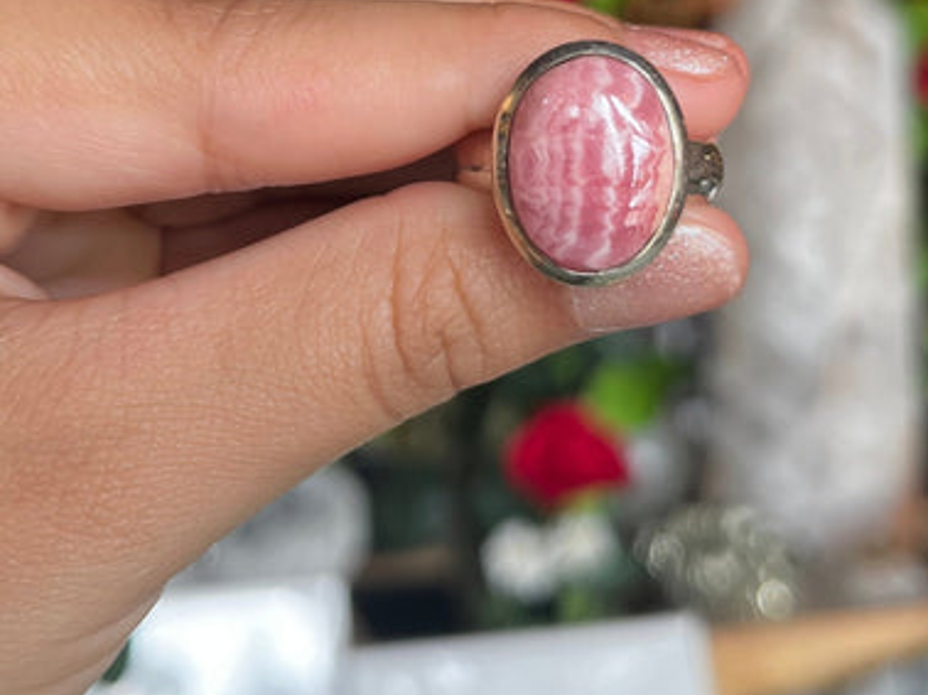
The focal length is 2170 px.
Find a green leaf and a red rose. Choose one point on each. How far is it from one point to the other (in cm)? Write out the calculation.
Green leaf: pixel (629, 391), depth ≈ 110.4 cm
Red rose: pixel (563, 455), depth ≈ 99.8 cm
Difference in the image plane ≈ 3.8 cm
Depth difference = 110.4 - 99.8 = 10.6 cm
Distance = √(difference in the image plane² + depth difference²) = √(3.8² + 10.6²) = 11.3 cm
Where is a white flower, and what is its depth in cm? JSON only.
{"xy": [519, 561], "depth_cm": 105.6}
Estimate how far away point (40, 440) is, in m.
0.598
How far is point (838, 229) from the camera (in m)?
1.088
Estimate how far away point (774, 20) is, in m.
1.083
